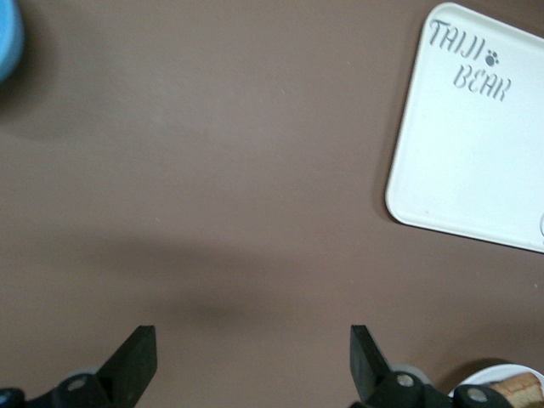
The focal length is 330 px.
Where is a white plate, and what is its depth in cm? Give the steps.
Position in the image: (467, 176)
Endpoints: (462, 234), (505, 25)
Size in the image = sqrt((505 - 462)^2 + (234 - 25)^2) = 213 px
True size ≈ 26.4 cm
Distance = focal length * true size / size in the image = 330 * 26.4 / 213 = 40.9 cm
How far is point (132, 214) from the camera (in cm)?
33.7
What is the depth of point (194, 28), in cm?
33.4
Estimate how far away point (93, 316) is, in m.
0.337
